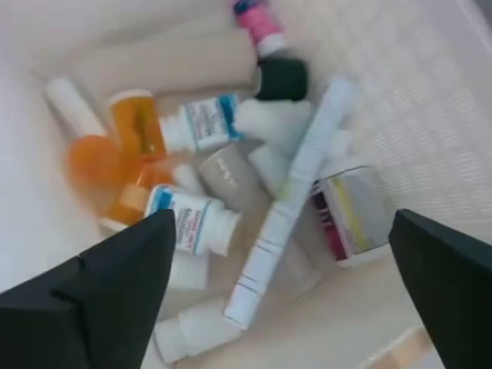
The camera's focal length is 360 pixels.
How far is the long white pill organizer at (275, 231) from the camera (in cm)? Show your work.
Physical size: about 25.3 cm
Edge pixels: (234, 323), (343, 80)
Apparent size = sqrt((343 - 234)^2 + (323 - 80)^2) = 266 px
Distance from the camera = focal length * physical size / apparent size = 360 * 25.3 / 266 = 34.2 cm
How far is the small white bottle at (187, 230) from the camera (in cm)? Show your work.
Physical size: about 5.0 cm
Edge pixels: (181, 250), (198, 196)
Apparent size = sqrt((198 - 181)^2 + (250 - 196)^2) = 57 px
Distance from the camera = focal length * physical size / apparent size = 360 * 5.0 / 57 = 31.6 cm
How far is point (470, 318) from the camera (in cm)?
7.4
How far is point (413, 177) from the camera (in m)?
0.327
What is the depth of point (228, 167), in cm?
36.0
